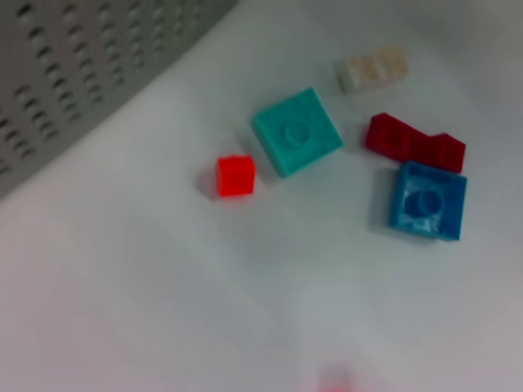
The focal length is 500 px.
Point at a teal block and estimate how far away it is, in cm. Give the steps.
Location: (295, 131)
Edge pixels: (264, 149), (328, 113)
Size in the image = √((328 - 264)² + (149 - 113)²) = 73 px
Real size ≈ 3.5 cm
Distance from the camera = focal length · real size / size in the image = 500 · 3.5 / 73 = 24.0 cm
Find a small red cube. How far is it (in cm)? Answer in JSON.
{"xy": [234, 175], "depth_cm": 21.7}
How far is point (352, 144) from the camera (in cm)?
24.6
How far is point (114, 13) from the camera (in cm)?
14.4
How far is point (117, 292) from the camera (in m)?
0.212
